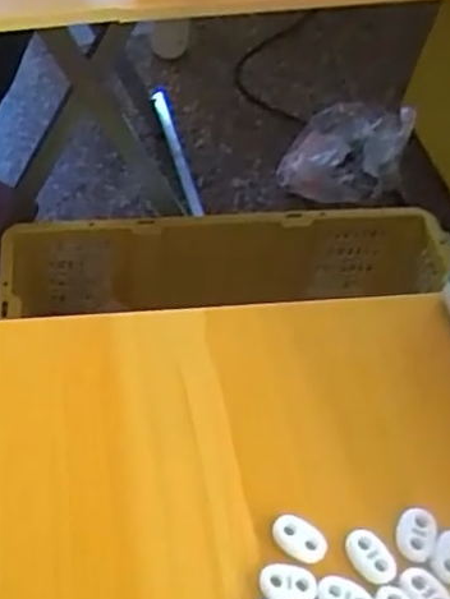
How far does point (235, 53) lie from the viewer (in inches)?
53.52

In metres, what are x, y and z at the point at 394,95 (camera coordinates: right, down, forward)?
(0.309, -0.385, 1.454)

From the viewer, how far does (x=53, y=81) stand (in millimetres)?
1265

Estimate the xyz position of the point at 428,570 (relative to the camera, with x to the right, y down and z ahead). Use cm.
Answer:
(8.1, 11.0, 32.9)

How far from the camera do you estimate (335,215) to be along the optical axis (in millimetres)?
844

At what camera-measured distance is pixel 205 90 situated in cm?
143.3

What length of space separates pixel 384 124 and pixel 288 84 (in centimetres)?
27.8

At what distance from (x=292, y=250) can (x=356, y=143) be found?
0.408m

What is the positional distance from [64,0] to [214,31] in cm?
80.0

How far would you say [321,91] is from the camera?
1317 millimetres

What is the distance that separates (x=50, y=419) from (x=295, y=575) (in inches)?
5.00

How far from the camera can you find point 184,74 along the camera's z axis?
141.6 centimetres

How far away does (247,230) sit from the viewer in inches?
32.50

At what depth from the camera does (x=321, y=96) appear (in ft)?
4.329

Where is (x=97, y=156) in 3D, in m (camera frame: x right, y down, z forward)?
(-0.208, -0.234, 1.195)

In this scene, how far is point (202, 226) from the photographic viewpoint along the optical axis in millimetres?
817
